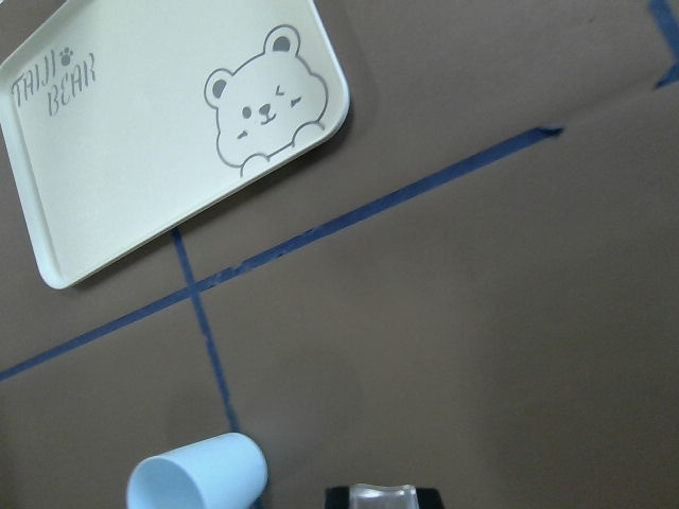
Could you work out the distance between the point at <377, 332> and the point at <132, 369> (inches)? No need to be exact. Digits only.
10

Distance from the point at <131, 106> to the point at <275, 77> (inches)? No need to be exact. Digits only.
6

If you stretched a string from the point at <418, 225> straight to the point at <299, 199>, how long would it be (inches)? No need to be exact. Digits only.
4

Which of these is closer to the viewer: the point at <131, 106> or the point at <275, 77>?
point at <275, 77>

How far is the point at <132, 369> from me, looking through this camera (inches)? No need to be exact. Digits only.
18

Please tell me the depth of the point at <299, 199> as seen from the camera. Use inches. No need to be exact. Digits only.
15

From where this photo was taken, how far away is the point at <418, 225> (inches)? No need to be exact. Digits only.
14

